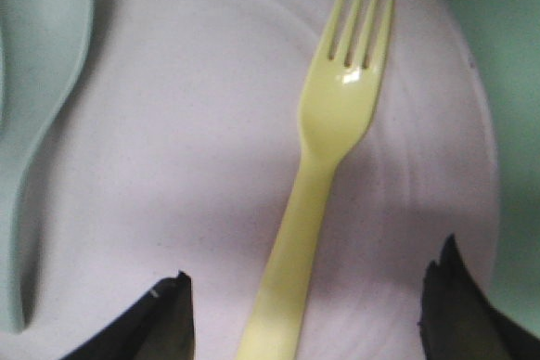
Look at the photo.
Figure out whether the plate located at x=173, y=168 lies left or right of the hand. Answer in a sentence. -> The lateral correction needed for the plate located at x=173, y=168 is to the left.
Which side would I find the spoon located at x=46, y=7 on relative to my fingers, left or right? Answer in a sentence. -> In this image, the spoon located at x=46, y=7 sits on the gripper's left.
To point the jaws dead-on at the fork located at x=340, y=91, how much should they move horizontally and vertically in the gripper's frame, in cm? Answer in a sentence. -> Aligning the claw with the fork located at x=340, y=91 in the tool frame takes 1.3 cm to the right and 4.4 cm up.
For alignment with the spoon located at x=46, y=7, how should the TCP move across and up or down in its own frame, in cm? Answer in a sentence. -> In the gripper's frame, pointing the fingers straight at the spoon located at x=46, y=7 calls for a shift of 8.4 cm to the left and 7.2 cm up.
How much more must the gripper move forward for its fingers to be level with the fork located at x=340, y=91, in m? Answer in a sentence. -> To be level with the fork located at x=340, y=91, the gripper must still advance 0.065 m.
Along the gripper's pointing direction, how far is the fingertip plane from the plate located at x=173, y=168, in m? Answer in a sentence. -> The remaining forward travel before the fingers are even with the plate located at x=173, y=168 is 0.064 m.
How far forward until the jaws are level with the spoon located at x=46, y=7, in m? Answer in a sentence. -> Measured along the approach axis, the fingertips are short of the spoon located at x=46, y=7 by 0.061 m.
